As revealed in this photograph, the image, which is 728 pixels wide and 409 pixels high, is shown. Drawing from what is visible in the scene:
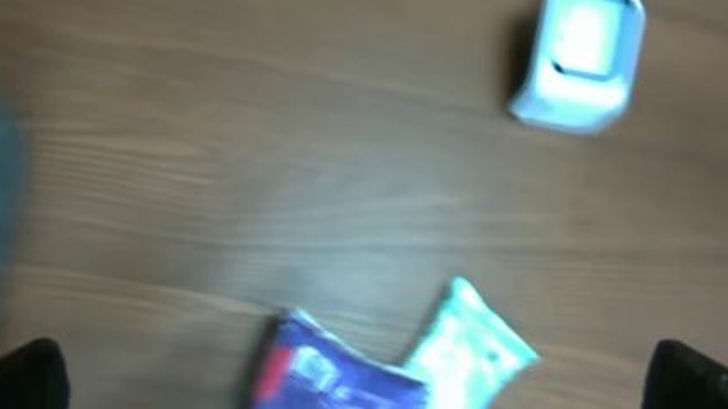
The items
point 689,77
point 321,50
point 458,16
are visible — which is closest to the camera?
point 321,50

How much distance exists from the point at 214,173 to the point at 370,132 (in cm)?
14.5

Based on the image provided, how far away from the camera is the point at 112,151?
0.459m

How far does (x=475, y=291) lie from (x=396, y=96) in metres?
0.194

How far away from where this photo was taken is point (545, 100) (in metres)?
0.506

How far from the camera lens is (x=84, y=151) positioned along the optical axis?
45.4 cm

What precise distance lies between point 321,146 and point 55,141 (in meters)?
0.223

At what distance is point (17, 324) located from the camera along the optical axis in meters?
0.421

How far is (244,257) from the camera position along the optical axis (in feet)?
1.537

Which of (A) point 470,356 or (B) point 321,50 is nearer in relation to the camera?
(A) point 470,356

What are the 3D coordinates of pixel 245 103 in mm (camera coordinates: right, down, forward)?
(-106, -91, 492)

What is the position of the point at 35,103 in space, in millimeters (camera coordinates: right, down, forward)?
(-276, -85, 452)

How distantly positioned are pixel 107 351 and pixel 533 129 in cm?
43.1

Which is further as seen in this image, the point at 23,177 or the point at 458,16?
the point at 458,16

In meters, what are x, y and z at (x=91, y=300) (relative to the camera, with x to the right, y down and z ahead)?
(-0.216, 0.076, 0.436)

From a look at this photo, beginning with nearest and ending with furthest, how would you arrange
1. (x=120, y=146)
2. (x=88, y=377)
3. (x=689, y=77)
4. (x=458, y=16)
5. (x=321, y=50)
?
(x=88, y=377) → (x=120, y=146) → (x=321, y=50) → (x=458, y=16) → (x=689, y=77)

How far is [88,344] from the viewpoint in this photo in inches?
16.93

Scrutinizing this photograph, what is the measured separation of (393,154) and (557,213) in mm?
170

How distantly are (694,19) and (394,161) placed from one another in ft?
1.309

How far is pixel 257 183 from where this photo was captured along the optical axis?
0.482 metres

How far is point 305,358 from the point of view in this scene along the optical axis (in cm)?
40.4

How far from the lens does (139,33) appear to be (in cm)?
48.2
